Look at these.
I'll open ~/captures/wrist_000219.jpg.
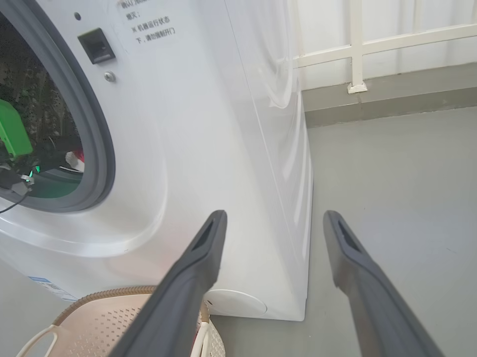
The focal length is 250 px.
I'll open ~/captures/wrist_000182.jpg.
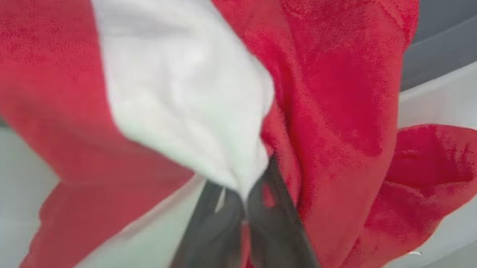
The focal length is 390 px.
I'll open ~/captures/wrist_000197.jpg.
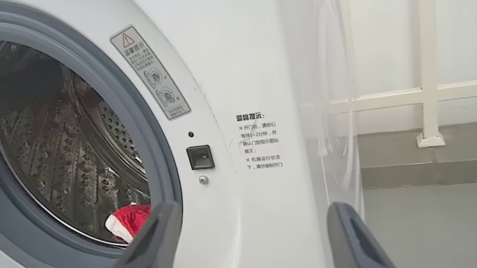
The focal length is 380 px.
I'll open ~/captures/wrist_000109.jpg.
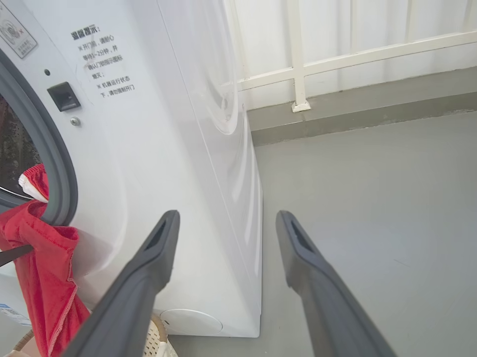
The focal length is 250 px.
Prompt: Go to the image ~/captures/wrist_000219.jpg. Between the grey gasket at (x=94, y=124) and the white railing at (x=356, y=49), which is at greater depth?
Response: The white railing.

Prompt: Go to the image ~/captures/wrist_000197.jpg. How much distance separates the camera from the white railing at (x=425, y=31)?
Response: 958 mm.

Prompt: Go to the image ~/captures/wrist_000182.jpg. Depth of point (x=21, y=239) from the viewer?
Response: 179 mm.

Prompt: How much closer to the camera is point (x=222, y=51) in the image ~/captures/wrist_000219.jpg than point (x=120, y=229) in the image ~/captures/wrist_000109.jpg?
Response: 105 mm.

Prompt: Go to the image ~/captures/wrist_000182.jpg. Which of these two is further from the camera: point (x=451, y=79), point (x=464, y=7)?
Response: Point (x=451, y=79).

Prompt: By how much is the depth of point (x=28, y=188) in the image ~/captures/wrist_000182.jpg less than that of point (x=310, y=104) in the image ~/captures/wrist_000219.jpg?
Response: 775 mm.

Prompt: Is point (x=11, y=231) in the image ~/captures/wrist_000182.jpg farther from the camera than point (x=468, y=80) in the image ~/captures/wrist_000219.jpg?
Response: Nope.

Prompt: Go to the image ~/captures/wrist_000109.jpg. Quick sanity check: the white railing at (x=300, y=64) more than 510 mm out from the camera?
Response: Yep.

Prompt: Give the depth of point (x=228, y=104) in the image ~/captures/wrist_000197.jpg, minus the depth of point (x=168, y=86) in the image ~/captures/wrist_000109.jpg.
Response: 100 mm.

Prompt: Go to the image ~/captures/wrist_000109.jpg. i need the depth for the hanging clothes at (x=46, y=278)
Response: 309 mm.

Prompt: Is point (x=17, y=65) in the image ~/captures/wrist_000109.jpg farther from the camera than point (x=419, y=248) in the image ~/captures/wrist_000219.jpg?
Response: Nope.

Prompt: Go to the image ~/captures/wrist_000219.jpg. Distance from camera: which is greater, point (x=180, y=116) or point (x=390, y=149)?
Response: Point (x=390, y=149).

